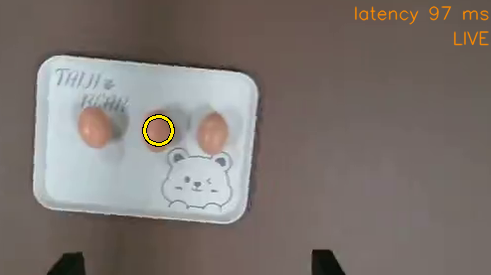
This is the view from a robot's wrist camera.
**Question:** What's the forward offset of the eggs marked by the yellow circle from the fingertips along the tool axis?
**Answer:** About 0.370 metres.

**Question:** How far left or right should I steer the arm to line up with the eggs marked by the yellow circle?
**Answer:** 0.080 metres to the left, more or less.

